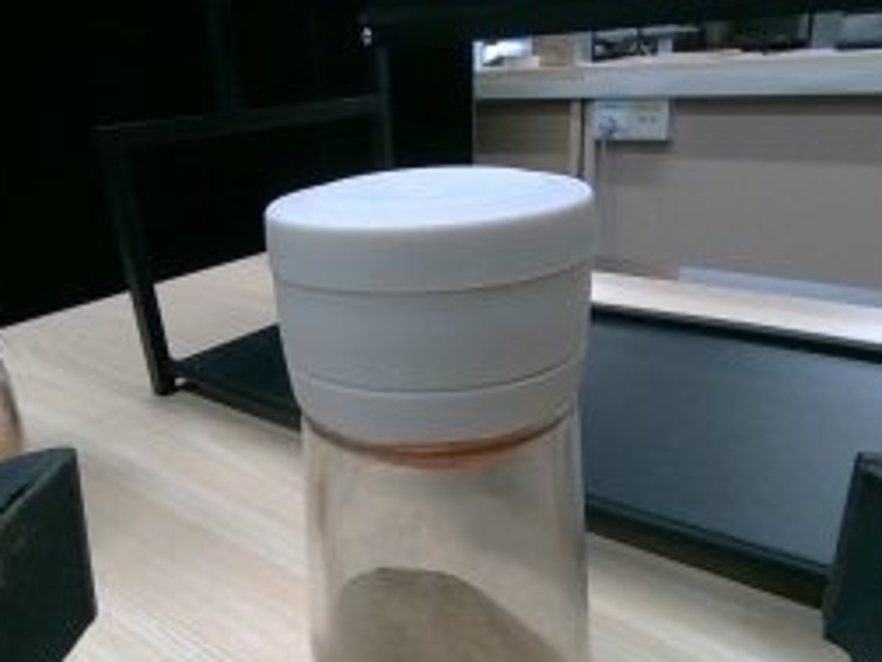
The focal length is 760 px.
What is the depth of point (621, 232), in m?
1.703
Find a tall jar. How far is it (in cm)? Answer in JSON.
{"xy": [439, 488], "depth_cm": 13.6}
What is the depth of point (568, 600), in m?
0.160
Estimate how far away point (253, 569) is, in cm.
28.6
